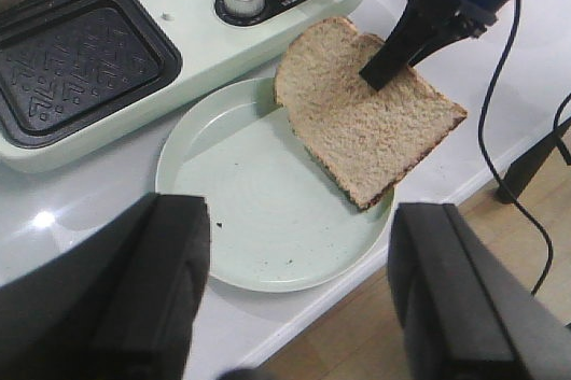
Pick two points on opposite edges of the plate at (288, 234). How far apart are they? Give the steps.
True span ≈ 17.6 cm
Edge pixels: (180, 119), (343, 272)
Span in pixels = √((343 - 180)² + (272 - 119)²) = 224 px
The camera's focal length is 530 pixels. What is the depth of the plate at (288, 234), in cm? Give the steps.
Distance = focal length · true span / span in pixels = 530 · 17.6 / 224 = 41.6 cm
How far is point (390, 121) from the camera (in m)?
0.389
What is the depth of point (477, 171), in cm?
44.5
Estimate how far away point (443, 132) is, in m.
0.373
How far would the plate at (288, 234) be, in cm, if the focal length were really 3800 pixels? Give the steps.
Distance = focal length · true span / span in pixels = 3800 · 17.6 / 224 = 298.6 cm
